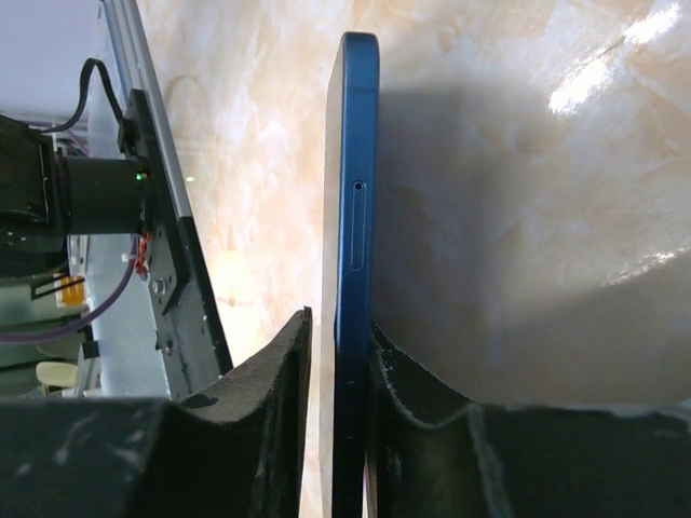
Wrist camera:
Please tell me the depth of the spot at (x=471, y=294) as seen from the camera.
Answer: 12 centimetres.
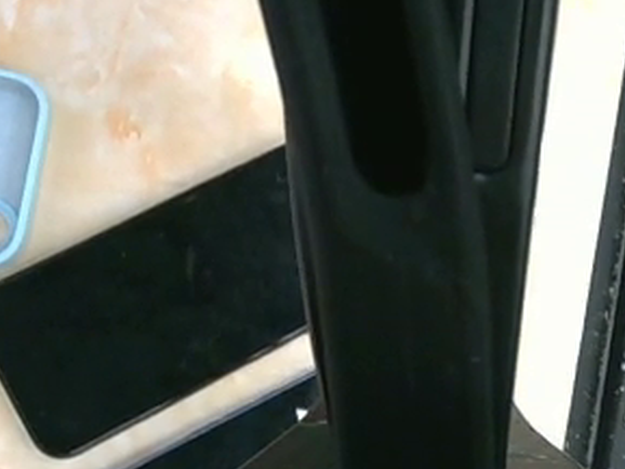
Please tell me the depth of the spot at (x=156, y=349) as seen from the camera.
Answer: 33 centimetres.
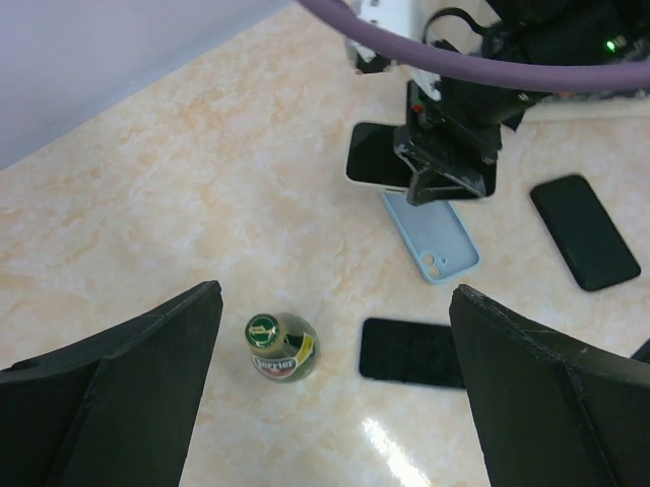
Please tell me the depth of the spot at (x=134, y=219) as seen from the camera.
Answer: 53 centimetres.
